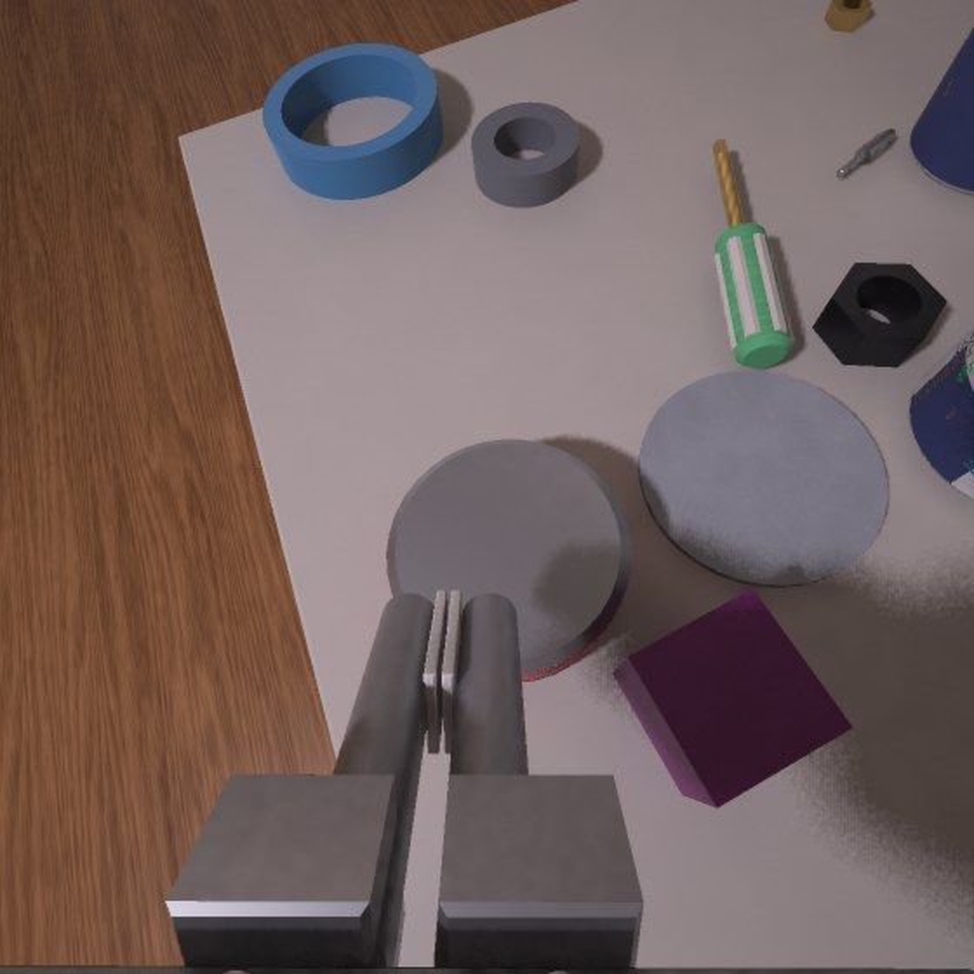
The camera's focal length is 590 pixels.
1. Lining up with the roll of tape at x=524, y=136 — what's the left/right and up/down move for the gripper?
1.1 inches to the right and 5.7 inches up, then it's aligned.
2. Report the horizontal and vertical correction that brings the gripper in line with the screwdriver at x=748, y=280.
4.7 inches to the right and 2.9 inches up, roughly.
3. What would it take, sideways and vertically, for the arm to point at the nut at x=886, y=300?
Needs 7.2 inches to the right and 2.6 inches up to point at the nut at x=886, y=300.
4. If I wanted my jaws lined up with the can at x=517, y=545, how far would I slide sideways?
Just about 0.7 inches to the right.
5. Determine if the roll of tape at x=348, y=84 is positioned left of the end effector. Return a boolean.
True
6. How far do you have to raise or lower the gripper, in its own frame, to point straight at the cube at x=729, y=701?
Should be 1.4 inches down.
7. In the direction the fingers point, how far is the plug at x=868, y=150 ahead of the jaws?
It's 8.4 inches.
